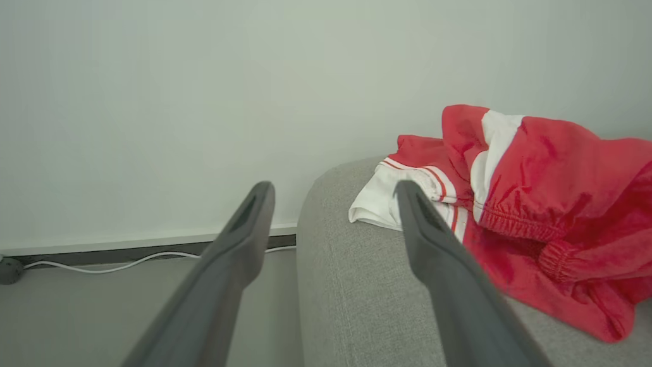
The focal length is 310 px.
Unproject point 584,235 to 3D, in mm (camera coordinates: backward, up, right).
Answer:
(-207, -35, 172)

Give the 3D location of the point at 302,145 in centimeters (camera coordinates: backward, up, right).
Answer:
(-57.3, 7.0, -4.2)

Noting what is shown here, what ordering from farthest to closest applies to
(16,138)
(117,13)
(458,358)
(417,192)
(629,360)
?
(16,138) > (117,13) > (629,360) > (417,192) > (458,358)

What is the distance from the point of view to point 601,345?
19.7cm

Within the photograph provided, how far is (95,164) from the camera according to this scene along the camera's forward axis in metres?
0.55

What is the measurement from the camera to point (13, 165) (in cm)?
52.6

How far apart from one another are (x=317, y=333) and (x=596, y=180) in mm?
233

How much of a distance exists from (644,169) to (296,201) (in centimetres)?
52.9

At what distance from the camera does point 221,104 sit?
0.51 metres

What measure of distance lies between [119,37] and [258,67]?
0.663 feet

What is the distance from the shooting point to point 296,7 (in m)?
0.44

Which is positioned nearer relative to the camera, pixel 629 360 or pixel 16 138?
pixel 629 360

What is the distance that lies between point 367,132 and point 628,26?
19.15 inches

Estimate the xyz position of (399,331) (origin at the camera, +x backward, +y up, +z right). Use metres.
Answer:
(-0.227, -0.105, 0.053)

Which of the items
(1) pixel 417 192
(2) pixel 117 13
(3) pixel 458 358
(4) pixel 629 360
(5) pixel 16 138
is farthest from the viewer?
(5) pixel 16 138

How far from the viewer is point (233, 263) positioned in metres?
0.08

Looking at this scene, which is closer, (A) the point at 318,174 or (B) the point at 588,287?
(B) the point at 588,287

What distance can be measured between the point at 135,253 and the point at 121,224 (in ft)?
0.24

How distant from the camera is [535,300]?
21.9cm

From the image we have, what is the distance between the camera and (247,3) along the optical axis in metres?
0.43

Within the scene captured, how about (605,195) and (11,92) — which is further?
(11,92)

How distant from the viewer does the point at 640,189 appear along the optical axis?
0.19 m

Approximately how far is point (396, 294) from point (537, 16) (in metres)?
0.51
